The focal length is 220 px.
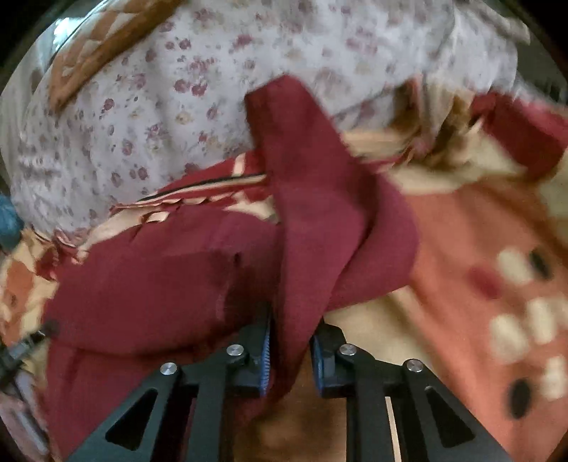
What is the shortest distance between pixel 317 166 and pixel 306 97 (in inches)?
3.89

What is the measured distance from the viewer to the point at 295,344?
0.305 ft

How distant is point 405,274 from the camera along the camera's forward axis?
0.114 meters

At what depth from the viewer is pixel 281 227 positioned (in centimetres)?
18.3

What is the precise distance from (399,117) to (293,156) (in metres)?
0.165

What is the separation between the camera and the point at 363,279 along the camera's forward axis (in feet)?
0.366

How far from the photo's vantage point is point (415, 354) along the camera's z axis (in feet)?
0.326

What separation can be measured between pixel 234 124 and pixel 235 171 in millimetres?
67

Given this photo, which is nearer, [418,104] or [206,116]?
[418,104]

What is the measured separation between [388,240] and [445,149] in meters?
0.192

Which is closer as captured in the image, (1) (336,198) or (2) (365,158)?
(1) (336,198)

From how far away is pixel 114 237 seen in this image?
0.263 metres

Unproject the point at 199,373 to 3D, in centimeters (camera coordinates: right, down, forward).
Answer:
(-3.1, 4.4, 6.6)

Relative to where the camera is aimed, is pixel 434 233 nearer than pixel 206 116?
Yes

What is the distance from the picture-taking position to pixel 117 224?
288 mm

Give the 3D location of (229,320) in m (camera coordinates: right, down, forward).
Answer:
(-0.035, 0.042, 0.128)

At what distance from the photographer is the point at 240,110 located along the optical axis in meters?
0.241

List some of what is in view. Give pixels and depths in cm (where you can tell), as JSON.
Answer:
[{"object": "sleeve", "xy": [319, 199], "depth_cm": 19.3}, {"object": "blanket", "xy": [497, 266]}]
